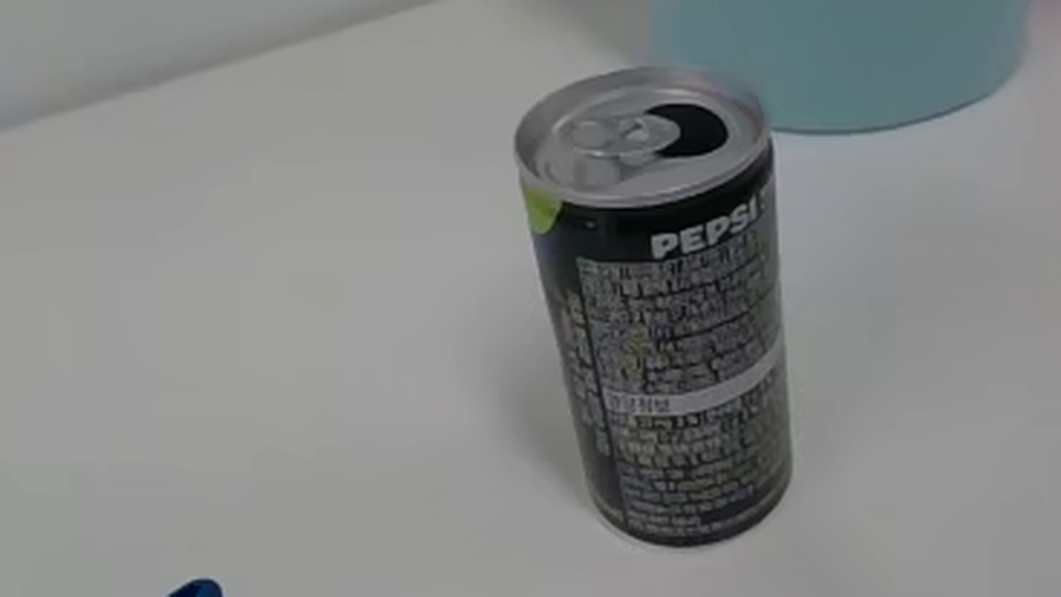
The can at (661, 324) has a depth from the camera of 9 in.
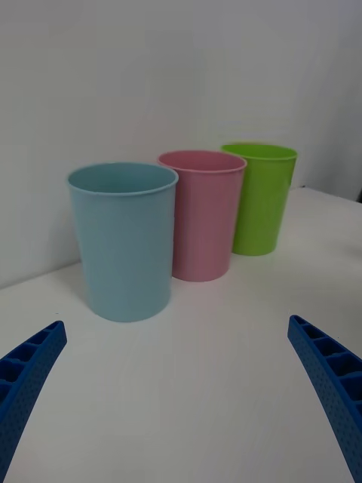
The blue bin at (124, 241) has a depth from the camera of 16 in.
